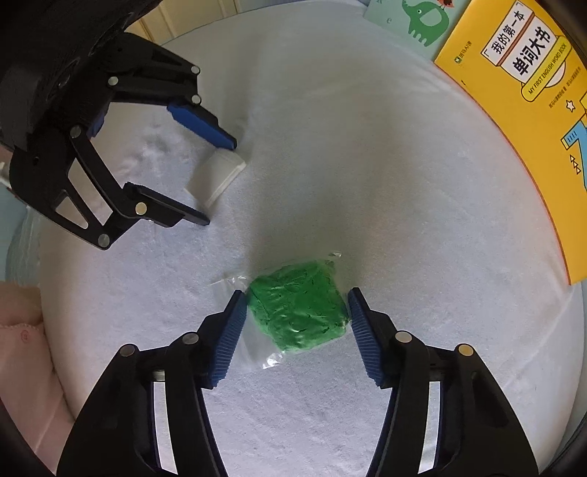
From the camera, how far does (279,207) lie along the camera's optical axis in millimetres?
173

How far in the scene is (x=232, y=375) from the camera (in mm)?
150

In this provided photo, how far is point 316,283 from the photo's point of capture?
0.14 metres

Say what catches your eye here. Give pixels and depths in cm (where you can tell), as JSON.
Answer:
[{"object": "pink garment", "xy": [22, 341]}, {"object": "white box", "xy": [215, 176], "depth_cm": 17.9}, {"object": "yellow book", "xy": [528, 121]}]

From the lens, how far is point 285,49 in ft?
0.68

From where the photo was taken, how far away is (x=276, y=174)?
177mm

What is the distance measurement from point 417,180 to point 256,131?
14.8cm

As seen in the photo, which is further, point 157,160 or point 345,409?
point 157,160

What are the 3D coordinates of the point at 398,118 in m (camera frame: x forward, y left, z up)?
(0.179, -0.099, 0.117)

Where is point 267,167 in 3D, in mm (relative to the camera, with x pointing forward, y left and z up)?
(179, 24, 60)

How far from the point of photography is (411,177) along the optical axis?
169mm

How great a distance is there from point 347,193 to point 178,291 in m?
0.16

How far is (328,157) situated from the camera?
0.18m

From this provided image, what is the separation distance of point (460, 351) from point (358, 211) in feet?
0.41

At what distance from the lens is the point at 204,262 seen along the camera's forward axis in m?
0.17

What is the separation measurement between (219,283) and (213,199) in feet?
0.23
